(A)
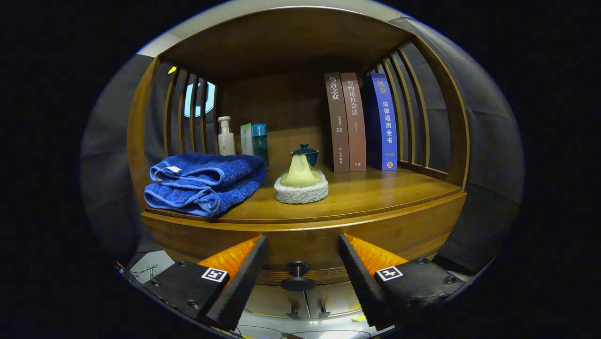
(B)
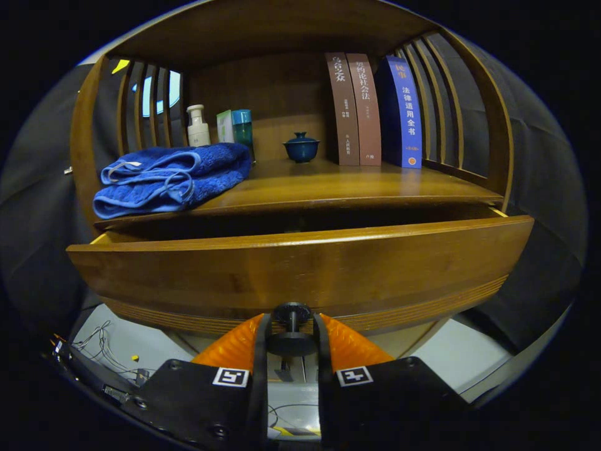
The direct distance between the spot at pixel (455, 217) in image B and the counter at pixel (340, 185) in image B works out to 13.2 cm.
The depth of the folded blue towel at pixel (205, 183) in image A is 16.5 cm.
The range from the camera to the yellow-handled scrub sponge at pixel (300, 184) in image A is 18.7 cm.
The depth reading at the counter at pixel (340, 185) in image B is 20.6 cm.
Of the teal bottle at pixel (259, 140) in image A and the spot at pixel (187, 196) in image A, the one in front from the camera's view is the spot at pixel (187, 196) in image A.
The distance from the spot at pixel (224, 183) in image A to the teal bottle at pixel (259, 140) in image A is 21.6 cm.
